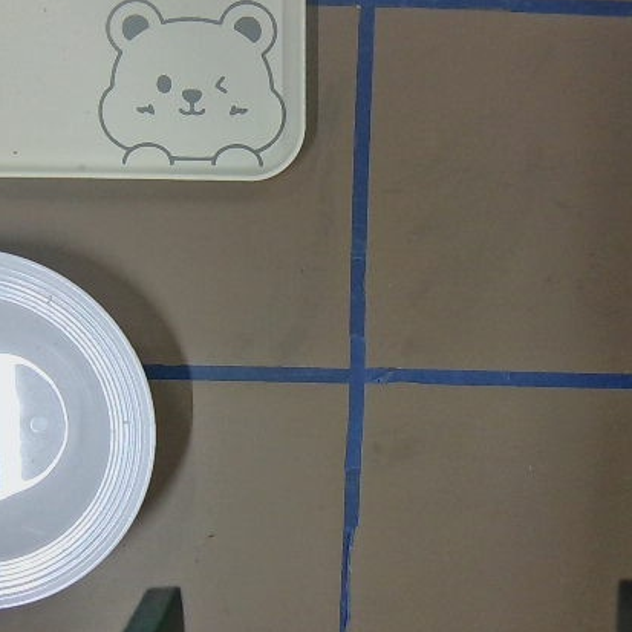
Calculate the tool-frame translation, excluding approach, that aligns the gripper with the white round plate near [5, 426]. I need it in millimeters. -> Go 231 mm left and 29 mm down.
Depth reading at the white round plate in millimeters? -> Somewhere near 460 mm.
